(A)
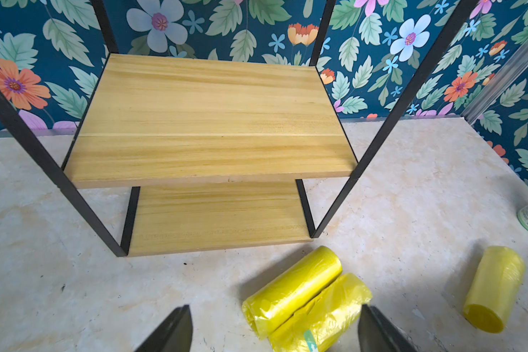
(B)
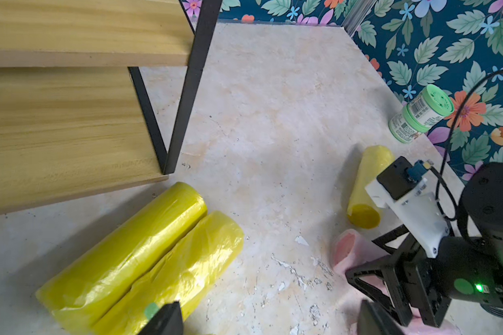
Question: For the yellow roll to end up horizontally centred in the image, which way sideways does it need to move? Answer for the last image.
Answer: Right.

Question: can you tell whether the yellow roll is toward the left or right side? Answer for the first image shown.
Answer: Right.

